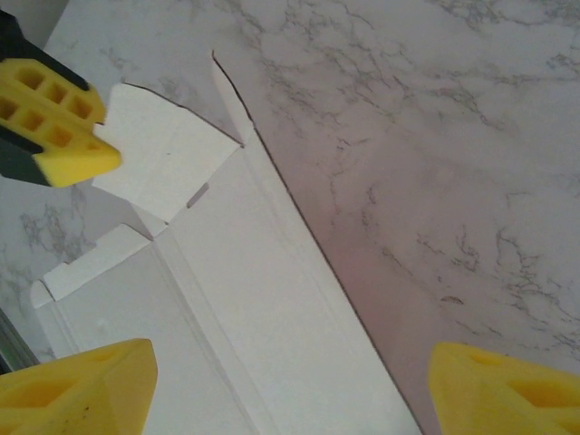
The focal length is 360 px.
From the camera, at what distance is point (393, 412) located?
0.17 metres

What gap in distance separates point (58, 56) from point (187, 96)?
293 mm

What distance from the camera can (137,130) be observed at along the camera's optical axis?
173 mm

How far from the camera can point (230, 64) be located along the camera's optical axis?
395mm

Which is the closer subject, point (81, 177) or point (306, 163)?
point (81, 177)

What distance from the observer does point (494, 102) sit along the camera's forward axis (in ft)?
0.90

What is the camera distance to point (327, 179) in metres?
0.32

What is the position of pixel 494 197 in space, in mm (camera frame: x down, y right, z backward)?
(-17, 152, -262)

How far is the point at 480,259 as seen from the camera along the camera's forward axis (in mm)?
258

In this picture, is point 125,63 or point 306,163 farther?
point 125,63

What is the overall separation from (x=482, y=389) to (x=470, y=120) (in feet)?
0.86

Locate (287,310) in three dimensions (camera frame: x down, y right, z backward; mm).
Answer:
(49, -1, -196)

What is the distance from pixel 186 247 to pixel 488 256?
217 millimetres

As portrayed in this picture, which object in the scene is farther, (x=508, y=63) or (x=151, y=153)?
(x=508, y=63)

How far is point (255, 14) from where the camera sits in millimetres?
396

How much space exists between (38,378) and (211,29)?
0.44 metres

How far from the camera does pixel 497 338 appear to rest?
0.802 ft
